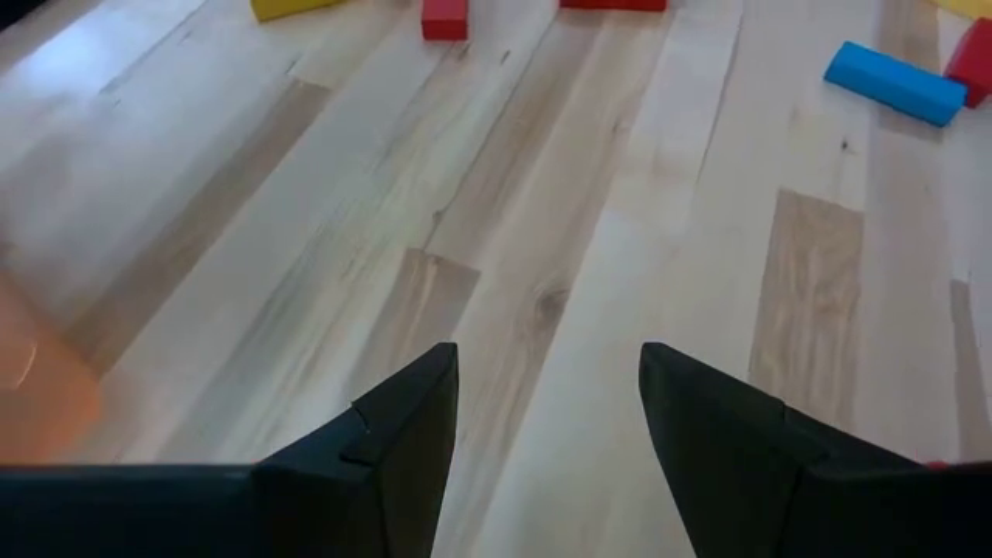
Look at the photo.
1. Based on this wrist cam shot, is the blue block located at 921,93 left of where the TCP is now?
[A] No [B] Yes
A
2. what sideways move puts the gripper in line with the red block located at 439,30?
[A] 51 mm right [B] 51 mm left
B
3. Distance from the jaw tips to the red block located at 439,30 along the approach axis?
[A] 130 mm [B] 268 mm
B
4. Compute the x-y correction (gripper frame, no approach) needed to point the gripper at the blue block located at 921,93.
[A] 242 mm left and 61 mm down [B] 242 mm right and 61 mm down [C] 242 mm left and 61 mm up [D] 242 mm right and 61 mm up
D
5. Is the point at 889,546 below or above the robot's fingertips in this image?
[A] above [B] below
B
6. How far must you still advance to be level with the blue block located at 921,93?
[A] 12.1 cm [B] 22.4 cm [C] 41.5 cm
B
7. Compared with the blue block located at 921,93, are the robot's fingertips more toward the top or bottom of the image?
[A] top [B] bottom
B
